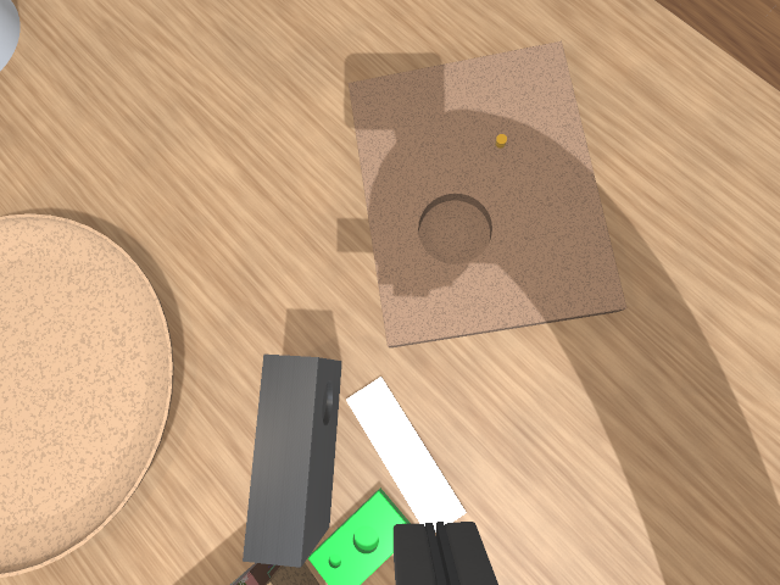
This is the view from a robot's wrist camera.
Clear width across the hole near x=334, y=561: 0.3 inches
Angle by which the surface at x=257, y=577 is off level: 90°
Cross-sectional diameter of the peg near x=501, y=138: 0.3 inches
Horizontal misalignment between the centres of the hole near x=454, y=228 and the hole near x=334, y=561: 9.2 inches
